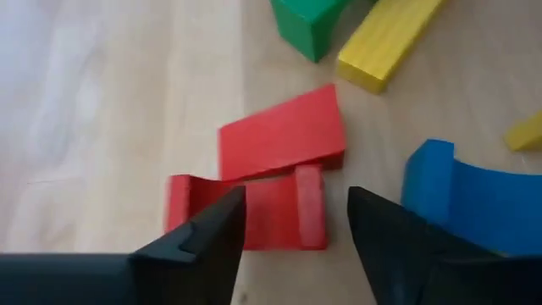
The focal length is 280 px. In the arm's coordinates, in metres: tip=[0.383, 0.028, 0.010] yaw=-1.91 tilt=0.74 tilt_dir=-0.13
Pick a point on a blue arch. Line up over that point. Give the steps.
Blue arch: at (458, 199)
Where the gripper would land: (298, 202)
Gap right in the picture ≈ 0.059 m
Gap up in the picture ≈ -0.002 m
Picture right, in the arm's axes = (cos(yaw), sin(yaw)) = (cos(-1.91), sin(-1.91)) = (-0.333, -0.943)
Picture up, in the arm's axes = (-sin(yaw), cos(yaw)) = (0.943, -0.333)
Move = gap right × picture right + gap up × picture up = 0.059 × (-0.333, -0.943) + (-0.002) × (0.943, -0.333) = (-0.022, -0.055) m
New position = tip + move = (0.383, 0.028) + (-0.022, -0.055) = (0.361, -0.027) m
Distance to move = √((-0.022)² + (-0.055)²) = 0.059 m
Lined up already (within 0.02 m)? 0.059 ≥ 0.02, so no
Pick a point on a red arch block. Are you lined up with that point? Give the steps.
Red arch block: at (271, 211)
Where the gripper would land: (298, 202)
Gap right in the picture ≈ -0.012 m
Gap up in the picture ≈ -0.003 m
Picture right, in the arm's axes = (cos(yaw), sin(yaw)) = (cos(-1.91), sin(-1.91)) = (-0.333, -0.943)
Picture up, in the arm's axes = (-sin(yaw), cos(yaw)) = (0.943, -0.333)
Move = gap right × picture right + gap up × picture up = -0.012 × (-0.333, -0.943) + (-0.003) × (0.943, -0.333) = (0.001, 0.012) m
New position = tip + move = (0.383, 0.028) + (0.001, 0.012) = (0.384, 0.040) m
Distance to move = √(0.001² + 0.012²) = 0.012 m
Lined up (within 0.02 m)? 0.012 < 0.02, so yes
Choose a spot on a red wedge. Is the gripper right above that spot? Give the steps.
Red wedge: at (284, 135)
Where the gripper would land: (298, 202)
Gap right in the picture ≈ -0.005 m
Gap up in the picture ≈ 0.028 m
Picture right, in the arm's axes = (cos(yaw), sin(yaw)) = (cos(-1.91), sin(-1.91)) = (-0.333, -0.943)
Picture up, in the arm's axes = (-sin(yaw), cos(yaw)) = (0.943, -0.333)
Move = gap right × picture right + gap up × picture up = -0.005 × (-0.333, -0.943) + 0.028 × (0.943, -0.333) = (0.028, -0.005) m
New position = tip + move = (0.383, 0.028) + (0.028, -0.005) = (0.411, 0.023) m
Distance to move = √(0.028² + (-0.005)²) = 0.028 m
Lined up (within 0.02 m)? 0.028 ≥ 0.02, so no
